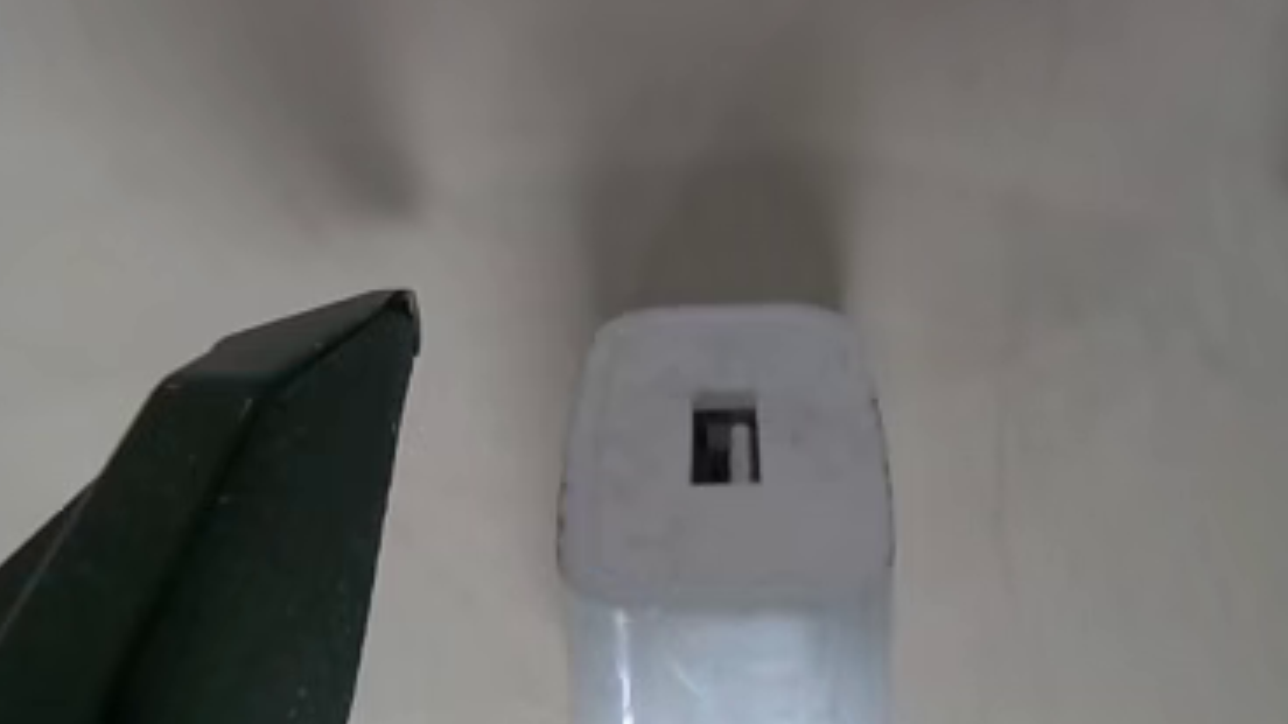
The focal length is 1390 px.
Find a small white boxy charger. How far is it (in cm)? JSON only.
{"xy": [722, 536], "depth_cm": 9.5}
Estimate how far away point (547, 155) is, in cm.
11.3
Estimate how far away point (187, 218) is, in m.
0.12
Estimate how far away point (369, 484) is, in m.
0.09
